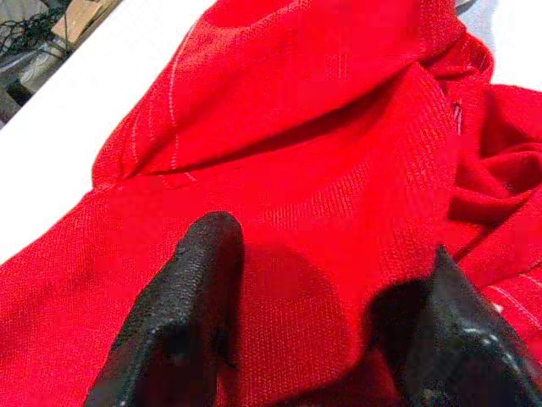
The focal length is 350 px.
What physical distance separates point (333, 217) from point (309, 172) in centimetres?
2.6

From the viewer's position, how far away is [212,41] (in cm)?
11.2

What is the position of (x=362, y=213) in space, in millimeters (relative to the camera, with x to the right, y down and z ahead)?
(21, 2, 82)

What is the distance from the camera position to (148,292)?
0.212 feet

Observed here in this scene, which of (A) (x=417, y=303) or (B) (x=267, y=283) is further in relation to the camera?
(B) (x=267, y=283)

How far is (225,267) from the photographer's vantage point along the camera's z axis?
0.258ft

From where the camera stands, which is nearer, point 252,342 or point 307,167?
point 252,342

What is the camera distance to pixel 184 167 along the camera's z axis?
13.4cm

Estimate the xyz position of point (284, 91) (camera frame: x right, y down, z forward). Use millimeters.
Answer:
(3, -36, 111)

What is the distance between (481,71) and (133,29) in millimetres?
376

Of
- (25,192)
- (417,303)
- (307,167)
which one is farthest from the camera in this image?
(25,192)

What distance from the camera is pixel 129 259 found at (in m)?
0.119

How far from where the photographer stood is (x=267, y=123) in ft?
0.385

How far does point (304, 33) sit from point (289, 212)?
0.053 m

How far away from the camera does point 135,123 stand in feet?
0.429

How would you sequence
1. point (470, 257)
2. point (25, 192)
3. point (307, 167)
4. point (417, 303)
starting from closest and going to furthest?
point (417, 303) < point (470, 257) < point (307, 167) < point (25, 192)

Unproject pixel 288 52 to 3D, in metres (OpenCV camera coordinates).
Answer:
(0.004, -0.046, 0.105)

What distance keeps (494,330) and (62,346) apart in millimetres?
110

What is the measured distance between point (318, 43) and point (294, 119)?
0.024 m

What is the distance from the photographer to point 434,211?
0.214 feet

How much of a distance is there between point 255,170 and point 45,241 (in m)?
0.080

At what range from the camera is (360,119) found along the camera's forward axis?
109mm
